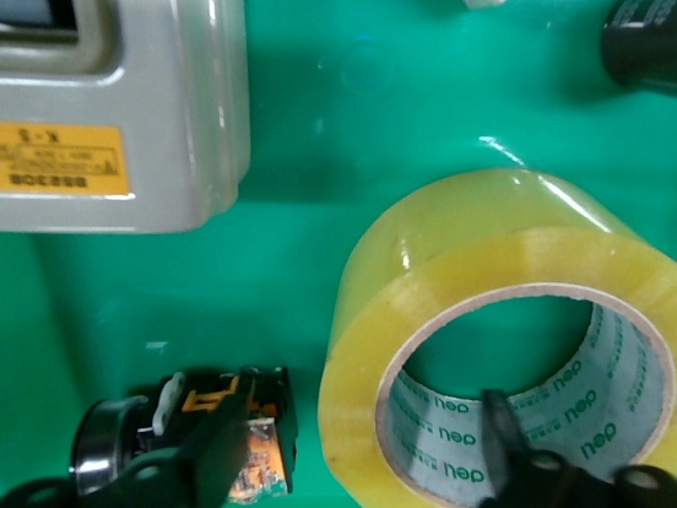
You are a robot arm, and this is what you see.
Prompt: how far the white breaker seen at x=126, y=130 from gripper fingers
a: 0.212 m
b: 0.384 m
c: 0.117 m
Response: c

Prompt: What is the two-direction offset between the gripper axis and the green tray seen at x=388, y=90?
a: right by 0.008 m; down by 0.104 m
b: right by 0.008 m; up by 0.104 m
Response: b

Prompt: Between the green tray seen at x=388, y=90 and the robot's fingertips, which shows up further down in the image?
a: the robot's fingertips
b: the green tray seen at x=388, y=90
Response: a

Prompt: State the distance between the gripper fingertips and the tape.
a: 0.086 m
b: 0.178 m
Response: a

